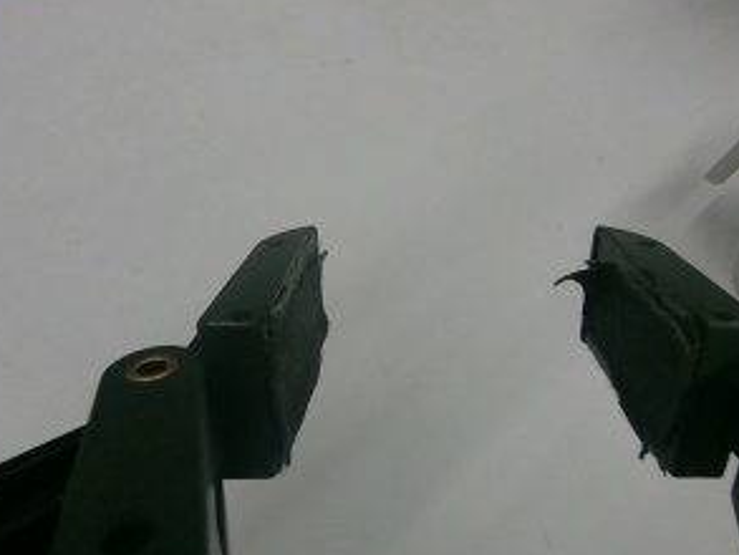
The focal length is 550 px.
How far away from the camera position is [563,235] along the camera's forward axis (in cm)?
26.5

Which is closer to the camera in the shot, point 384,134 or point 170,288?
point 170,288

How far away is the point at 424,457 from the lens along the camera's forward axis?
0.210 m

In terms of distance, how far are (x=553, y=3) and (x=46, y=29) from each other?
316mm

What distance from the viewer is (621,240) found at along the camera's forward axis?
98 mm

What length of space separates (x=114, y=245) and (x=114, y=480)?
21.7 cm

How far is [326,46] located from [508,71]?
0.362ft

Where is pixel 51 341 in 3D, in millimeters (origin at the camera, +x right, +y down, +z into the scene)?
(-127, 26, 230)

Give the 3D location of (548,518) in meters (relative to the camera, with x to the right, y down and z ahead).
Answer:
(0.067, 0.090, 0.199)

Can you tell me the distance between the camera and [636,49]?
0.344 m

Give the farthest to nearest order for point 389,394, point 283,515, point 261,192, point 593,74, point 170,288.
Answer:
point 593,74, point 261,192, point 170,288, point 389,394, point 283,515

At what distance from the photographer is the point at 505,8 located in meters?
0.359

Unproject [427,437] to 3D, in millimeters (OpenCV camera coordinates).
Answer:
(23, 63, 214)

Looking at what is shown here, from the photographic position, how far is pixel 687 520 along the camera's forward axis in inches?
7.84

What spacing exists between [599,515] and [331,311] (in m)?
0.134

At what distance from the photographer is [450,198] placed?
27.5 cm

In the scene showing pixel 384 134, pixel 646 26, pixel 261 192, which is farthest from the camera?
pixel 646 26

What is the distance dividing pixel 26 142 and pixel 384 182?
0.178m

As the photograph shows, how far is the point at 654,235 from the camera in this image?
0.266m

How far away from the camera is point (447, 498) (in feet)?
0.664

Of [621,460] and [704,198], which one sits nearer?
[621,460]

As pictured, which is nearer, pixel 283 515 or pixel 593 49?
pixel 283 515

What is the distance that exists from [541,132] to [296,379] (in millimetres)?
258
